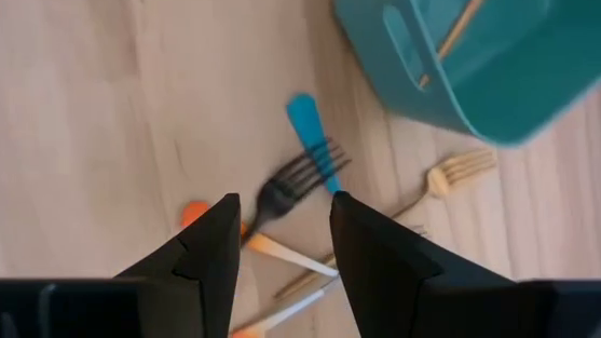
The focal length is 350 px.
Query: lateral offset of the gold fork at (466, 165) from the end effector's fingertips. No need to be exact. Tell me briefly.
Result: Maybe 149 mm right.
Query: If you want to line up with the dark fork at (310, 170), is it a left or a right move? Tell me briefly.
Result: For the dark fork at (310, 170), it's right.
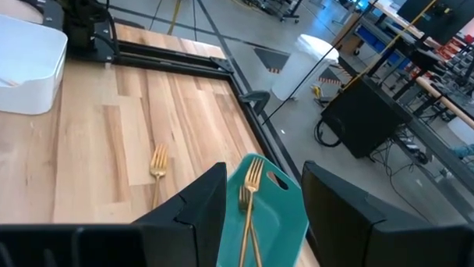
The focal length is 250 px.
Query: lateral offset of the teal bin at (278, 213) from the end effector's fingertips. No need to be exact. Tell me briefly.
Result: Maybe 55 mm right.
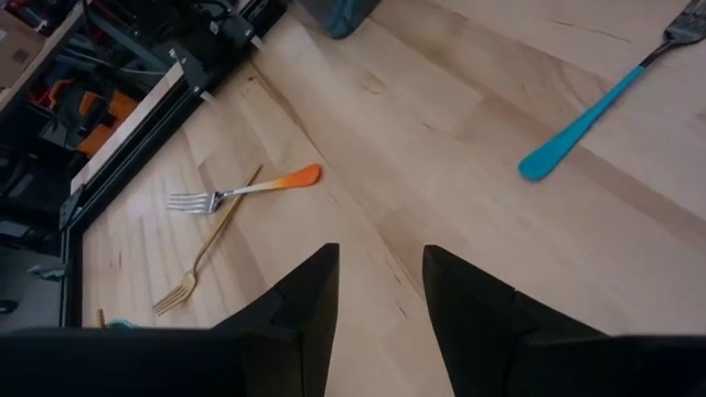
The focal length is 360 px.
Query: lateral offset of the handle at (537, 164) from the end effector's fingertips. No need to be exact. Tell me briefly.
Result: Maybe 110 mm right.
